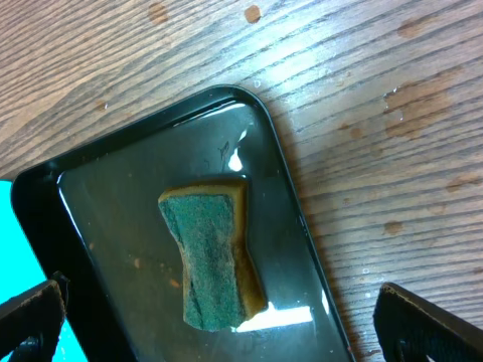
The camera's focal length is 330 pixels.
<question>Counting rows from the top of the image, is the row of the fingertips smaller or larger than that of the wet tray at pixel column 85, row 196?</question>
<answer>larger</answer>
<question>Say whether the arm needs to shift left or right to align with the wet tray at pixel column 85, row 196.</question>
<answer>left</answer>
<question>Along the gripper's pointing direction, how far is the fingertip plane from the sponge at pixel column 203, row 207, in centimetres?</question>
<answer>10.3</answer>
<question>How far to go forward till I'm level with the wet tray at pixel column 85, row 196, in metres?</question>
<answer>0.151</answer>
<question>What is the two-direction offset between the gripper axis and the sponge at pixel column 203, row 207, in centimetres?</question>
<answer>left by 0.9, down by 2.7</answer>
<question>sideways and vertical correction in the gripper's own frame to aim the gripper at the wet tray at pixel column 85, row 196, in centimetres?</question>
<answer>left by 10.3, down by 4.5</answer>
